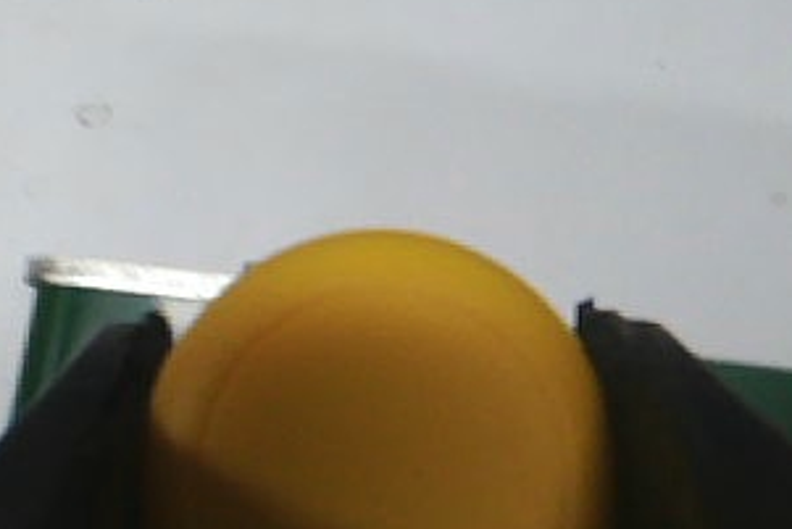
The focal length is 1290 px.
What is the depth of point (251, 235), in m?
0.324
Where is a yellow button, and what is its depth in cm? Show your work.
Position in the image: (380, 422)
Edge pixels: (148, 488), (606, 488)
Size in pixels = 606 - 148 = 458 px
Real size: about 3.7 cm
Distance = focal length * real size / size in pixels = 1290 * 3.7 / 458 = 10.4 cm
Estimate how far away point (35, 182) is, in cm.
32.5
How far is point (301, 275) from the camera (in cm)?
10.8
